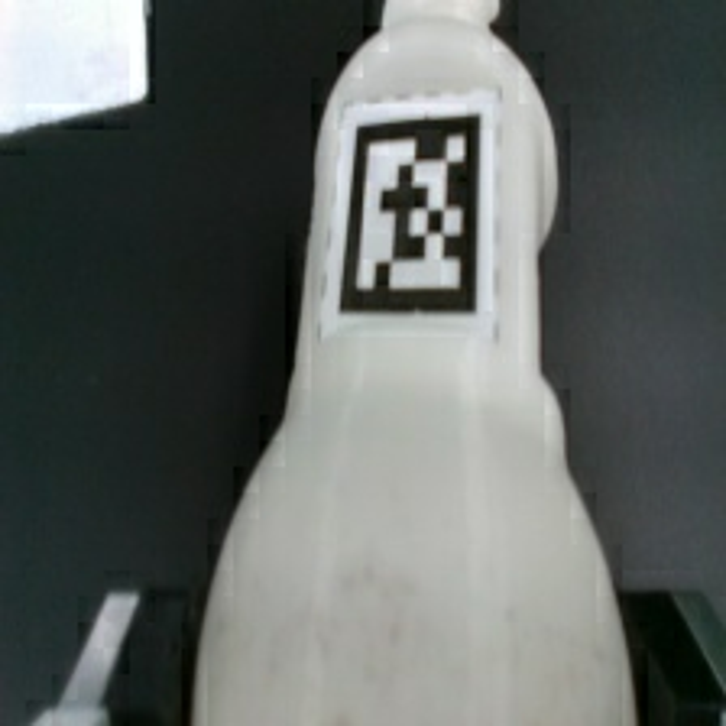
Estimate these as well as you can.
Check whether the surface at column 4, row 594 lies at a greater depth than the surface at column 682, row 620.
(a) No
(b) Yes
(b)
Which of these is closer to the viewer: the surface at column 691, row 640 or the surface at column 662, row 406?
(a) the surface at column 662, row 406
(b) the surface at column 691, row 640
(b)
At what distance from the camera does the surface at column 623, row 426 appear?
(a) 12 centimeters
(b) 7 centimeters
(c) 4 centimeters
(a)
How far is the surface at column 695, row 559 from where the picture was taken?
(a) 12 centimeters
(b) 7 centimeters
(a)
